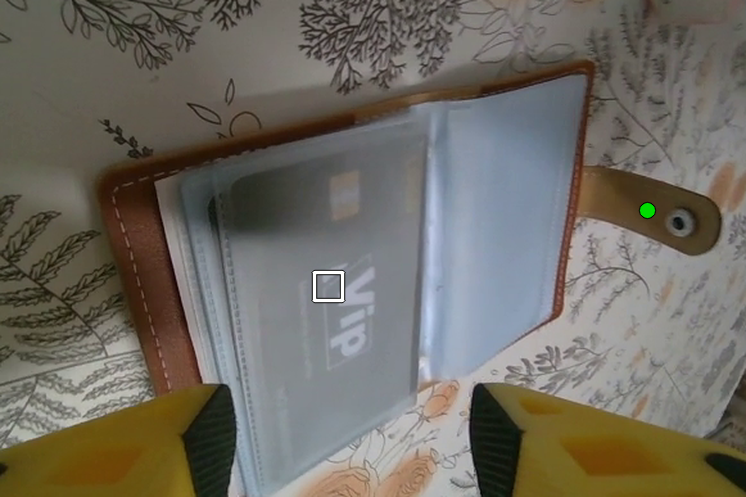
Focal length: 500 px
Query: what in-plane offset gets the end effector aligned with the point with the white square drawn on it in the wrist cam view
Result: 0.006 m to the left; 0.005 m up
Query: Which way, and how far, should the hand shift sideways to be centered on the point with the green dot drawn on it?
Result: 0.106 m to the right
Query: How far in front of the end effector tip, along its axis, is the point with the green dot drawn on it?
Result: About 0.091 m
